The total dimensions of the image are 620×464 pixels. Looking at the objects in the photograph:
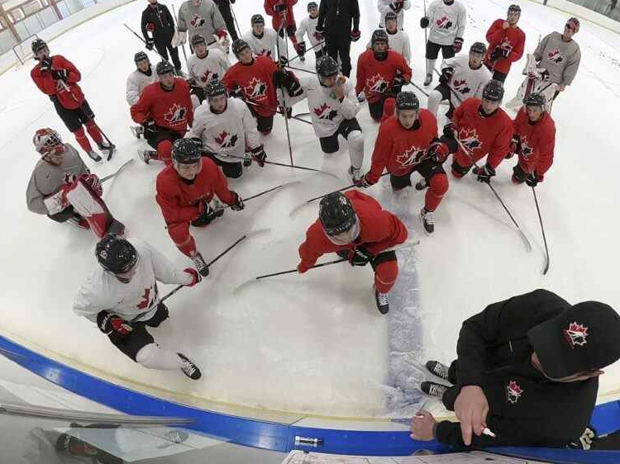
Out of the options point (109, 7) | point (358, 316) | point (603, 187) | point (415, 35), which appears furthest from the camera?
point (109, 7)

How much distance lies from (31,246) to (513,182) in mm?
4247

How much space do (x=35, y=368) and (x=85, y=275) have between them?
97 centimetres

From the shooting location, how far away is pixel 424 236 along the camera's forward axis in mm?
2889

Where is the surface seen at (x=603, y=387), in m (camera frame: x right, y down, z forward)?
(1.73, 0.92, 2.12)

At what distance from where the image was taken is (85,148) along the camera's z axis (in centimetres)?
365

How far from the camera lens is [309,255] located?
7.35 ft

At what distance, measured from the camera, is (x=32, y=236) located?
10.3ft

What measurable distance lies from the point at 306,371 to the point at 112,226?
6.08 feet

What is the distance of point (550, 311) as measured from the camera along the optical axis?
1181 mm

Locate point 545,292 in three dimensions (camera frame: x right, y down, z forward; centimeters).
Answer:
(82, 21, 125)

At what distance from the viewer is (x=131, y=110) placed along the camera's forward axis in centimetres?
313

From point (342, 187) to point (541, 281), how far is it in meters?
1.73

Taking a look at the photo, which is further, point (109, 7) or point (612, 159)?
point (109, 7)

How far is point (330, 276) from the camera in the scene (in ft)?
8.82

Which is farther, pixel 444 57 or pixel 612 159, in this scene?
pixel 444 57

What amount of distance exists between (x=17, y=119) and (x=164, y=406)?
182 inches

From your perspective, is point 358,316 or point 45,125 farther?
point 45,125

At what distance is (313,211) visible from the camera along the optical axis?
10.3 ft

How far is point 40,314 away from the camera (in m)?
2.63

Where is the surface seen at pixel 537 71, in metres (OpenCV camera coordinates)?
(2.32, -1.64, 3.66)

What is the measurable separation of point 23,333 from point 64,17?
7.02 m

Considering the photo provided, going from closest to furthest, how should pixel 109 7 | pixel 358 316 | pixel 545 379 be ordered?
pixel 545 379, pixel 358 316, pixel 109 7
